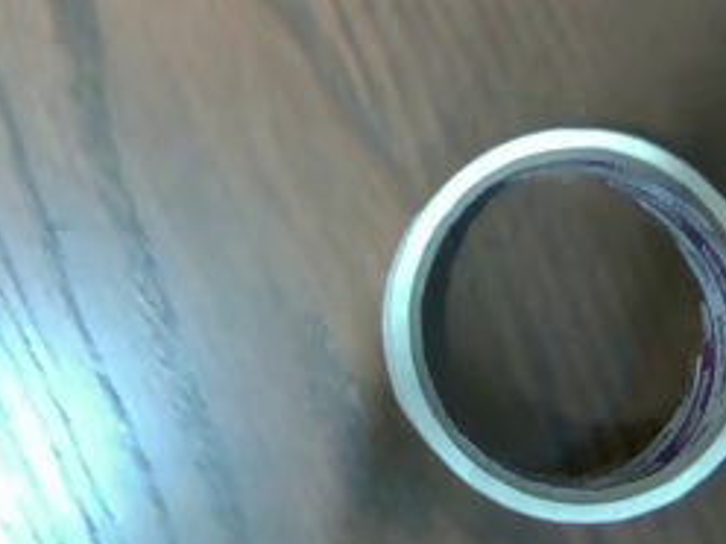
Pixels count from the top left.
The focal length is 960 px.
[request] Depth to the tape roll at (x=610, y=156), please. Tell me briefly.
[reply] The tape roll at (x=610, y=156) sits about 234 mm away.
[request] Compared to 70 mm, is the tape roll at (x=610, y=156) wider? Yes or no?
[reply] Yes
